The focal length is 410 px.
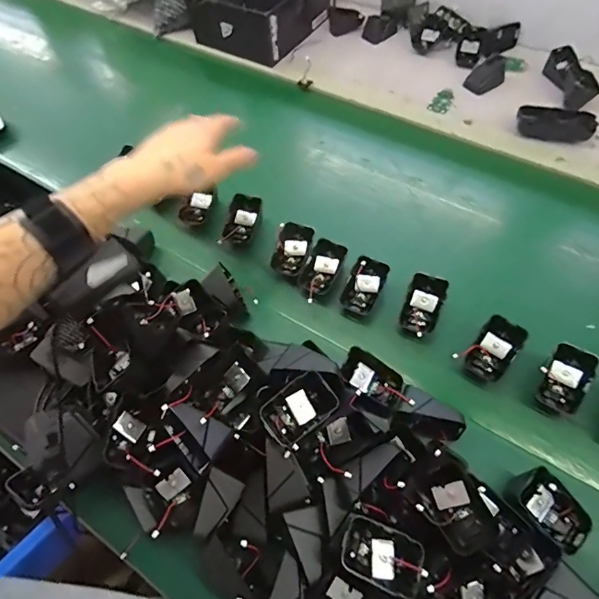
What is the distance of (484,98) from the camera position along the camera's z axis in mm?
694

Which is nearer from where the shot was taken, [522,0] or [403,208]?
[403,208]

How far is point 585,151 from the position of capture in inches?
24.46

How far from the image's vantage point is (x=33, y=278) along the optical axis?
0.323 metres

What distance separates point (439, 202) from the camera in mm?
598

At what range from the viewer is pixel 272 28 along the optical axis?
72.7cm

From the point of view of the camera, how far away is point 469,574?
0.334 meters

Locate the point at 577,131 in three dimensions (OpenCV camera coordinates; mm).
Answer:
(423, -256, 623)

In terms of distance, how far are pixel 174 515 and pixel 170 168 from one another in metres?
0.325

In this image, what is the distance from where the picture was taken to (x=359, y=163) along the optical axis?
0.651 meters

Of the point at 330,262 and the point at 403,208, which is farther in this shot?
the point at 403,208

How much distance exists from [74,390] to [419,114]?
25.62 inches

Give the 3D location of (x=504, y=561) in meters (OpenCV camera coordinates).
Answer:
(0.174, 0.222, 0.344)

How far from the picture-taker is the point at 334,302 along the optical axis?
1.749 ft

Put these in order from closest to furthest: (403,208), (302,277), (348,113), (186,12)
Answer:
(302,277) → (403,208) → (348,113) → (186,12)

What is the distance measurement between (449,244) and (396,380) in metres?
0.227

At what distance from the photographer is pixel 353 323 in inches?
20.51

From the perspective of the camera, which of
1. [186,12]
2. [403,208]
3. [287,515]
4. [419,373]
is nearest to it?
[287,515]

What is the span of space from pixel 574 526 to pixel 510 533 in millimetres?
71

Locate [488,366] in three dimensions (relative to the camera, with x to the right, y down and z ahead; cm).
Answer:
(21.0, 7.5, 45.4)

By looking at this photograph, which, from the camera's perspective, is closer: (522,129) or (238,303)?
(238,303)

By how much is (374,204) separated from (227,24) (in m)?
0.458

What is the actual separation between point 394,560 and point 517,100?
712mm
